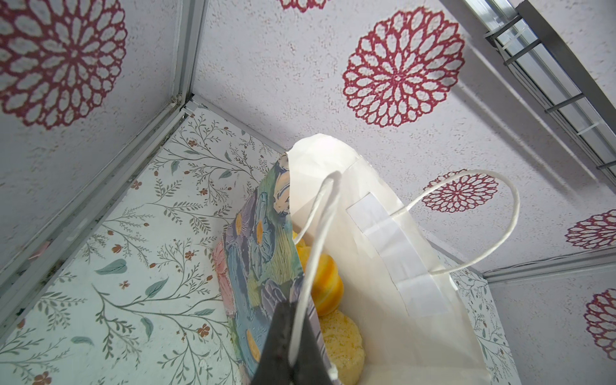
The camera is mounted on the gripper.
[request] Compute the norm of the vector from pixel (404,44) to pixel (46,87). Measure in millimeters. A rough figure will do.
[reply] 506 millimeters
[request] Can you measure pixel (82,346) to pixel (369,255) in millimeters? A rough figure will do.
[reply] 352 millimeters
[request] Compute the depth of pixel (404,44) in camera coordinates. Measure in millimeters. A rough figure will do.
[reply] 382 millimeters
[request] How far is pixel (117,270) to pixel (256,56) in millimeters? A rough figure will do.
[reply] 429 millimeters
